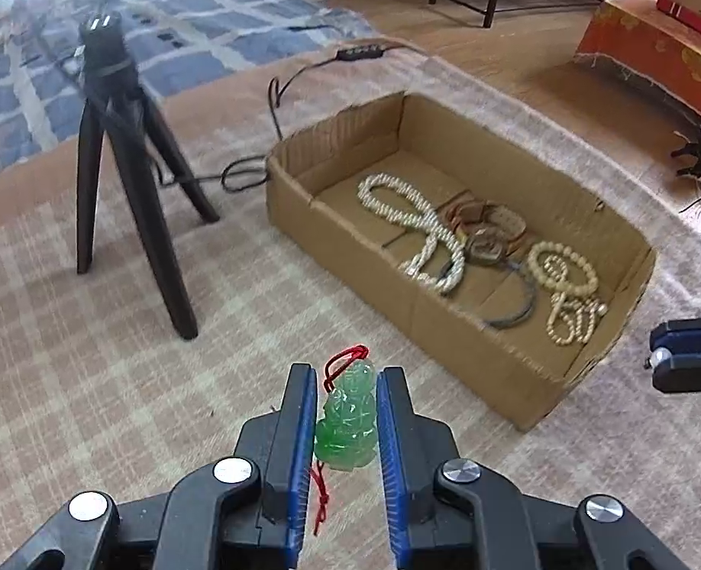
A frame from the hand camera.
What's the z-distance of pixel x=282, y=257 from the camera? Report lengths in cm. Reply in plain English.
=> Pixel x=282, y=257 sits about 34.8 cm away.
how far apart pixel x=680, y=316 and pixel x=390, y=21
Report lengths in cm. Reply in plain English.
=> 159.6 cm or so.
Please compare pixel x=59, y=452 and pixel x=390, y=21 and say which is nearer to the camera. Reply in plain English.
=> Looks like pixel x=59, y=452.
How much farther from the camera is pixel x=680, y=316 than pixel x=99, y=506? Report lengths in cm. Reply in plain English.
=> Just about 26.8 cm.
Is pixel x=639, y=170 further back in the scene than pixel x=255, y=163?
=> Yep
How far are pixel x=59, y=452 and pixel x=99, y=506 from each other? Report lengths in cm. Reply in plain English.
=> I get 22.2 cm.
